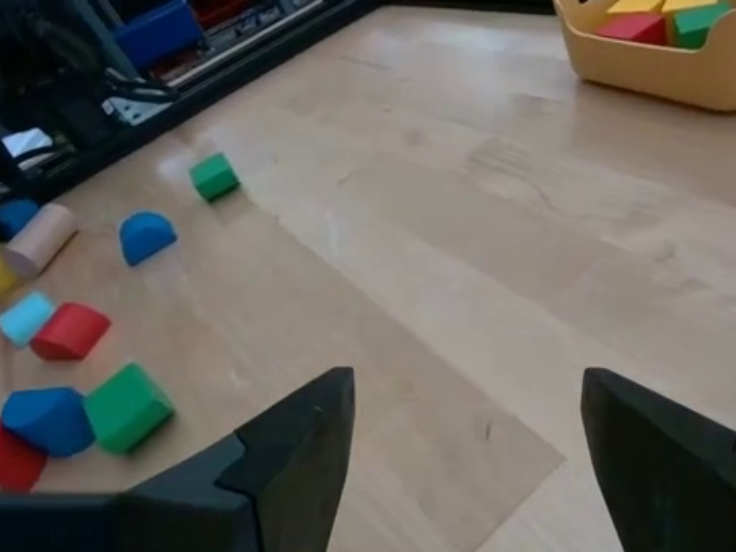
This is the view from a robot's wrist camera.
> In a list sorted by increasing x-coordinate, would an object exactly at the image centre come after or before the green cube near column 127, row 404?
After.
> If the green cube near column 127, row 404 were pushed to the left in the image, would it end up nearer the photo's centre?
No.
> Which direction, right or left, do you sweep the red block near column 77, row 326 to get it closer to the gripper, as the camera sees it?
Right.
